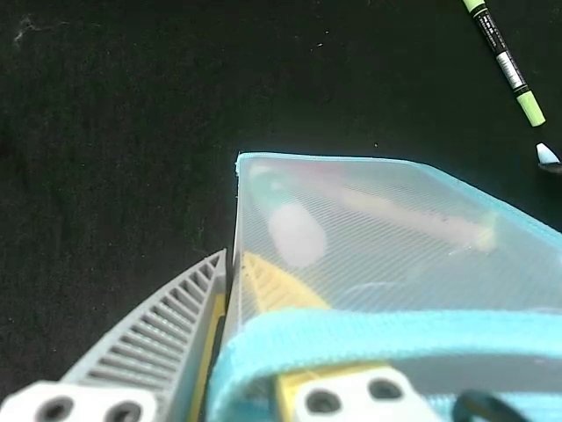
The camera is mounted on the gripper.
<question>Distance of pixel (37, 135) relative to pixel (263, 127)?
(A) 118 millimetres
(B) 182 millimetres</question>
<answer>B</answer>
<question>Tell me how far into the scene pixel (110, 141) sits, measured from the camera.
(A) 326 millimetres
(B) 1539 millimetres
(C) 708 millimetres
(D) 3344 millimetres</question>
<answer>A</answer>
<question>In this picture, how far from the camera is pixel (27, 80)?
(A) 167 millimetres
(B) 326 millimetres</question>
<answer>B</answer>
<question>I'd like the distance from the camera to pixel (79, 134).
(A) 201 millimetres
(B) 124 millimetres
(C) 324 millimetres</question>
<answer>C</answer>
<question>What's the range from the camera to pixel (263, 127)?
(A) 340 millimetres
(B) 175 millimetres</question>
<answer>A</answer>
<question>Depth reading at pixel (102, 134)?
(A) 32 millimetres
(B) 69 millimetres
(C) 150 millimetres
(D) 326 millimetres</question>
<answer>D</answer>
